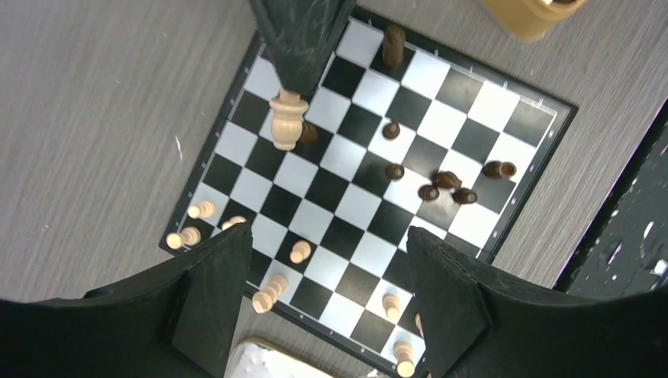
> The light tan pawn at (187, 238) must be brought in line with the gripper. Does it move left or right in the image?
right
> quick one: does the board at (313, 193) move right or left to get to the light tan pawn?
left
